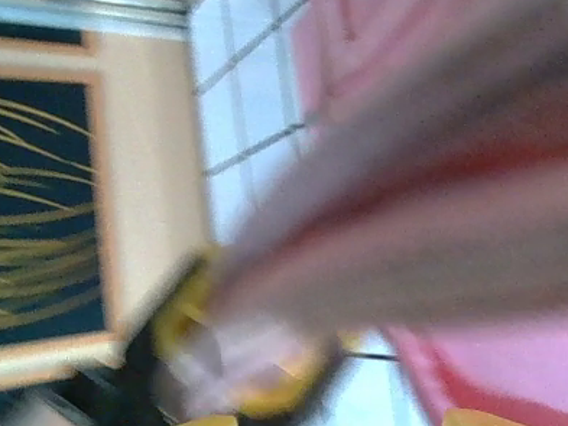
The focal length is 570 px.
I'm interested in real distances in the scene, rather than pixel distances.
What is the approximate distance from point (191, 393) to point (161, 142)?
2.029ft

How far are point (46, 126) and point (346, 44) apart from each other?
47.6 cm

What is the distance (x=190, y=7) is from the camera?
0.71 meters

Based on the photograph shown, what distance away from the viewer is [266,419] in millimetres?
162

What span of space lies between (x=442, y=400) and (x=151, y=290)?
497 mm

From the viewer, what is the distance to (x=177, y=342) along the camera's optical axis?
6.97 inches

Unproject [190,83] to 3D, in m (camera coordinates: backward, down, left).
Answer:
(-0.722, -0.160, 0.115)

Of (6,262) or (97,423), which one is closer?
(97,423)

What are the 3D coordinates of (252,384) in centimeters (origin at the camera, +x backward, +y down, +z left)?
(-16.3, 4.9, 0.9)

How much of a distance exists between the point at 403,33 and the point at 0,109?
54.0cm

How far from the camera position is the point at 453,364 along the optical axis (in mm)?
286

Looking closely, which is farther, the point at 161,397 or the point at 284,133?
the point at 284,133

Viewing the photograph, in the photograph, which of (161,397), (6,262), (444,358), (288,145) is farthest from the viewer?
(6,262)

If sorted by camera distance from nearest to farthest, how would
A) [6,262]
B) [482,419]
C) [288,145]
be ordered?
[482,419] → [288,145] → [6,262]

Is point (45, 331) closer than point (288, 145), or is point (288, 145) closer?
point (288, 145)

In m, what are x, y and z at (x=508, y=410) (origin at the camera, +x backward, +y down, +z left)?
(-0.262, 0.095, -0.107)

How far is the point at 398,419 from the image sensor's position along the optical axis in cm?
41.1

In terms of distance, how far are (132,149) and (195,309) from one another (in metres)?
0.59

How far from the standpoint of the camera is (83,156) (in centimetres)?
70.8

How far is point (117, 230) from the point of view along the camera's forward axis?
2.343 feet

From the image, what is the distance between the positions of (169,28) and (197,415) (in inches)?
26.96

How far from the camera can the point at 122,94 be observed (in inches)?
29.23

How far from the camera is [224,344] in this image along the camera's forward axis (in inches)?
6.49
